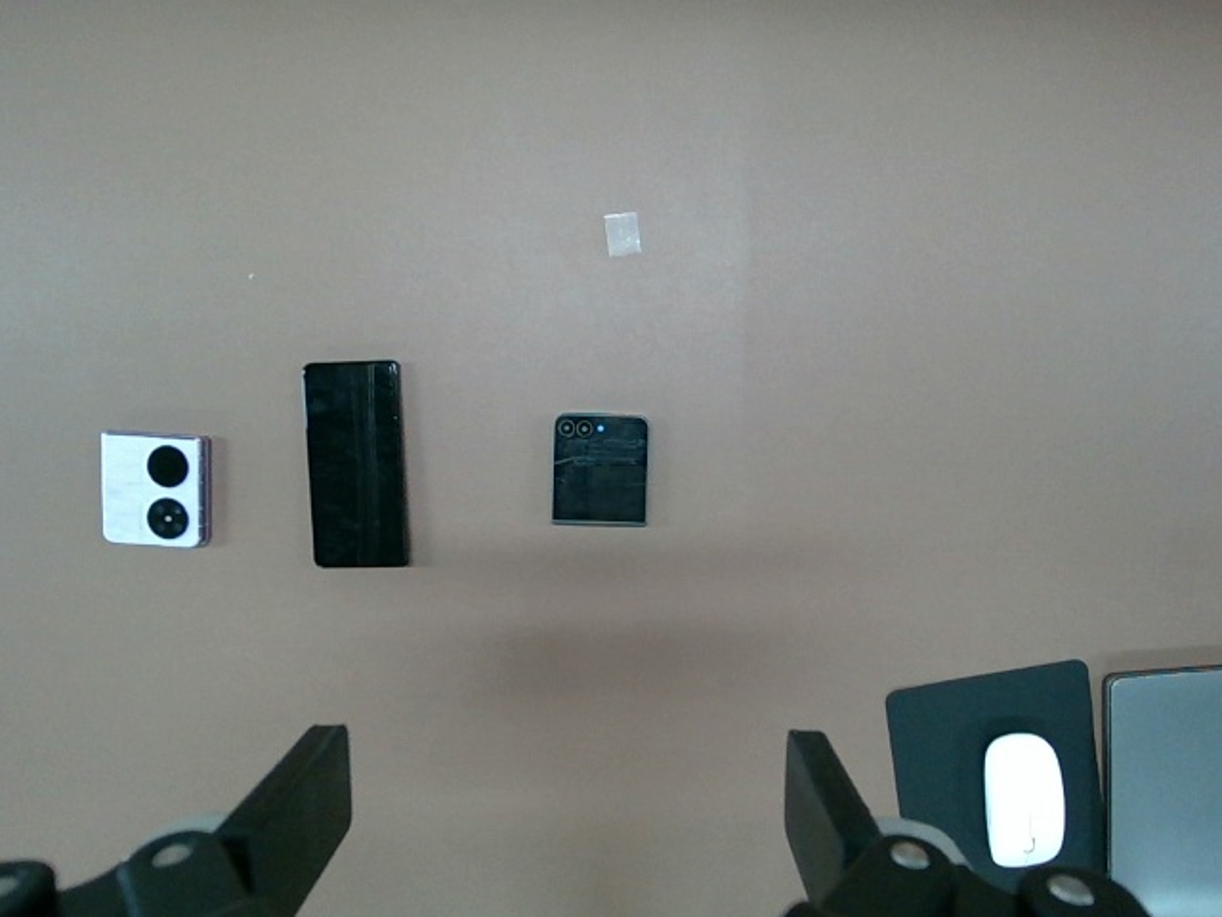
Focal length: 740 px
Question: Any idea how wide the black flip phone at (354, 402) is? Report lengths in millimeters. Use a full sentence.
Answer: For the black flip phone at (354, 402), the width is 72 millimeters.

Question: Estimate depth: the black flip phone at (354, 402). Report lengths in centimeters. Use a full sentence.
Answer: The estimated depth of the black flip phone at (354, 402) from the camera is 55.6 centimeters.

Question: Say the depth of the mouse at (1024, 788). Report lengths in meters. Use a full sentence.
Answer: The camera is separated from the mouse at (1024, 788) by 0.575 meters.

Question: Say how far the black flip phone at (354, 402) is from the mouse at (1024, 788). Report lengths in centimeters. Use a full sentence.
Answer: In the real scene, the black flip phone at (354, 402) and the mouse at (1024, 788) are separated by 59.8 centimeters, point to point.

